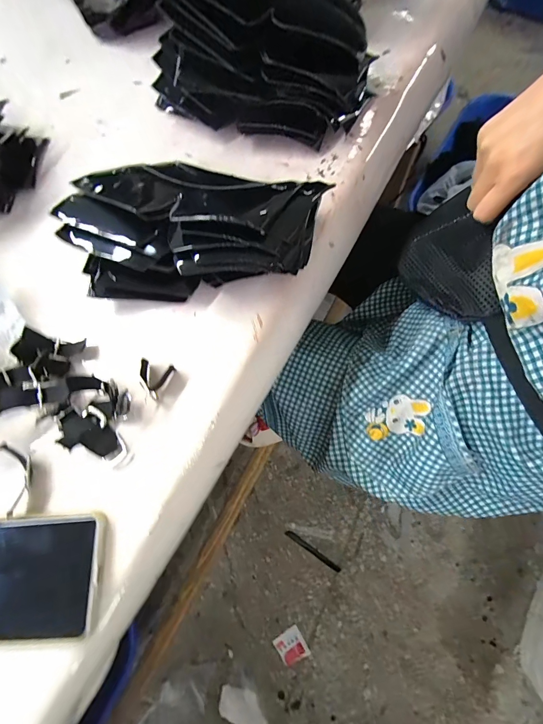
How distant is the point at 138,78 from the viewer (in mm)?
376

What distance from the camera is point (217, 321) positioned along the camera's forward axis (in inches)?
11.14

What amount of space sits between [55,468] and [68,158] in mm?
319

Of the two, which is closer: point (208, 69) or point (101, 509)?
point (101, 509)

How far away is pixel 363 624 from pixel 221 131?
0.987 m

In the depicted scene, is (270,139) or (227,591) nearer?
(270,139)

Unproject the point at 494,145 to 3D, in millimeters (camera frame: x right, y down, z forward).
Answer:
(179, -174, 267)

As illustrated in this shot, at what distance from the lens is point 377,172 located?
355 millimetres

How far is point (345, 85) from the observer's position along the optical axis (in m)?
0.300

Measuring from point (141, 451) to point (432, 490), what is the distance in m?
0.272

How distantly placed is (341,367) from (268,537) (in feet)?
2.079

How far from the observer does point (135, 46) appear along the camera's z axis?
399mm

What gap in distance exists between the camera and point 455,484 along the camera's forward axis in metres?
0.326

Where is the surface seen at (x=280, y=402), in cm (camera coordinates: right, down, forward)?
(1.1, 4.9, 40.3)

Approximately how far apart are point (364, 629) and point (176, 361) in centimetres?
84.7

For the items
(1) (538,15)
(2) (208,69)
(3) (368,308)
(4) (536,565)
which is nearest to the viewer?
(2) (208,69)

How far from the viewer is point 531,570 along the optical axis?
0.781 m

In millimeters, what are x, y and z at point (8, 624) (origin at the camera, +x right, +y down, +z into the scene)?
(-170, 170, 215)

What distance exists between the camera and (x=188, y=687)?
2.437 feet

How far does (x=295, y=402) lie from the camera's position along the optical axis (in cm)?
39.7

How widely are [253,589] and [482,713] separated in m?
0.540

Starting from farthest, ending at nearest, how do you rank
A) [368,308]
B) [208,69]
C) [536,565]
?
[536,565] > [368,308] > [208,69]

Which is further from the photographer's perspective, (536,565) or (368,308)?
(536,565)
